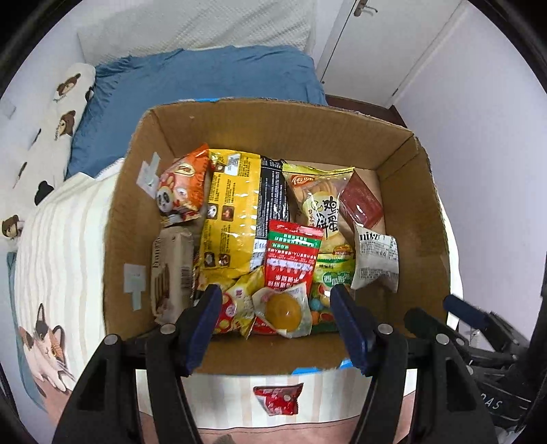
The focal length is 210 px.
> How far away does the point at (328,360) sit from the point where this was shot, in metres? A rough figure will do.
0.14 m
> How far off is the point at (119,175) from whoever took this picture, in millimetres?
155 mm
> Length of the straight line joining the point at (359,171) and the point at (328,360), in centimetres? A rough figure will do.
27 cm
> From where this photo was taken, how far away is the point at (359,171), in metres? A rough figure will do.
0.30 m
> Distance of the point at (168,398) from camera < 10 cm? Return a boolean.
true
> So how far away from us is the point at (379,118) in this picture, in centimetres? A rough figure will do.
160 cm
